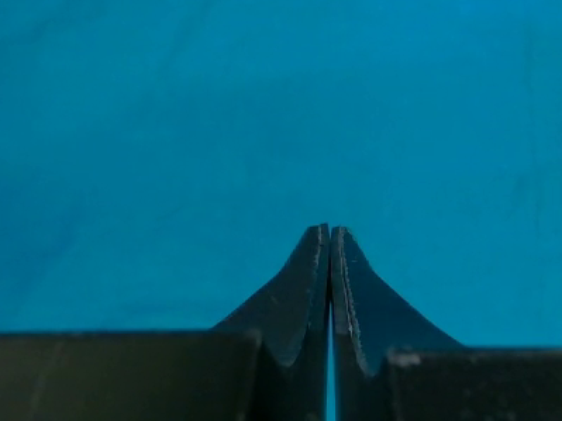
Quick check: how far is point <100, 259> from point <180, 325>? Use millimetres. I'd say 51 millimetres.
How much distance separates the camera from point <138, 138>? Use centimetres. Roughly 26.6 centimetres from the viewpoint.
